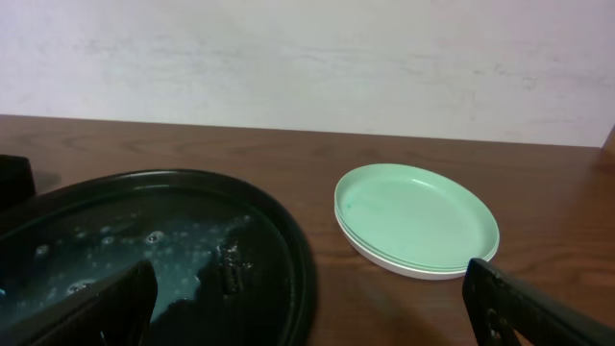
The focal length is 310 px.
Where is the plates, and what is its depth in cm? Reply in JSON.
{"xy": [414, 216], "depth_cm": 38.2}
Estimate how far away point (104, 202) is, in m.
0.390
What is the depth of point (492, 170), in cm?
50.6
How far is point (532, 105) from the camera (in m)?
0.563
